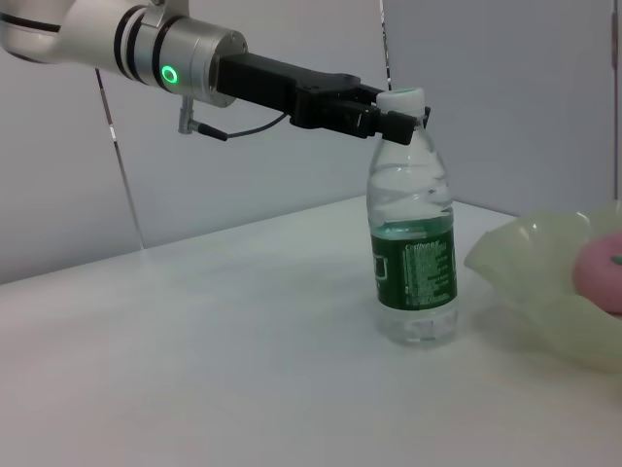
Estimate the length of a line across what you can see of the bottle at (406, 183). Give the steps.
Actual size ≈ 17.7 cm
Edge pixels: (398, 91), (422, 342)
Apparent size = √((422 − 398)² + (342 − 91)²) = 252 px
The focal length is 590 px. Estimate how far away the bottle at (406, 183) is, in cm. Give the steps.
Distance from the camera = focal length × actual size ÷ apparent size = 590 × 17.7 ÷ 252 = 41.4 cm
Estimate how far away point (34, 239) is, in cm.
75.0
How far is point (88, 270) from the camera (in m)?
0.730
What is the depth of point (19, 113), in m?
0.711
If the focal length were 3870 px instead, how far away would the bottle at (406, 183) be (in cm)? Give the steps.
Distance from the camera = focal length × actual size ÷ apparent size = 3870 × 17.7 ÷ 252 = 271.8 cm
